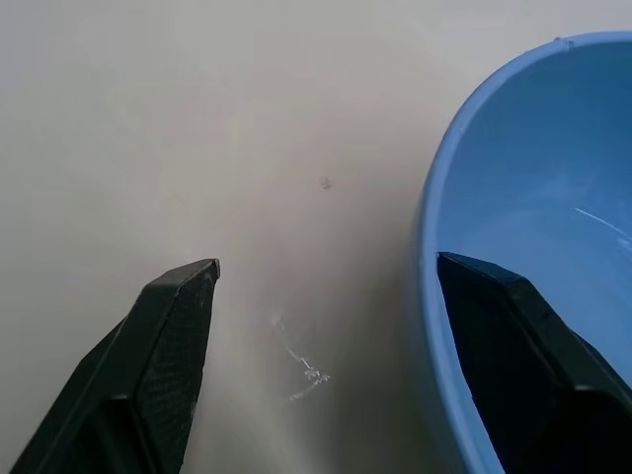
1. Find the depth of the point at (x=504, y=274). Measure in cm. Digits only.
7.5
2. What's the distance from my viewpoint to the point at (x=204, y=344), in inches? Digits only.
3.5
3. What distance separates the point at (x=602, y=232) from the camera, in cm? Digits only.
13.9
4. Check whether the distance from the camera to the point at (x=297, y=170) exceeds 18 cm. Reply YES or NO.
NO
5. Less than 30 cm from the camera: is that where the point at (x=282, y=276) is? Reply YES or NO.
YES
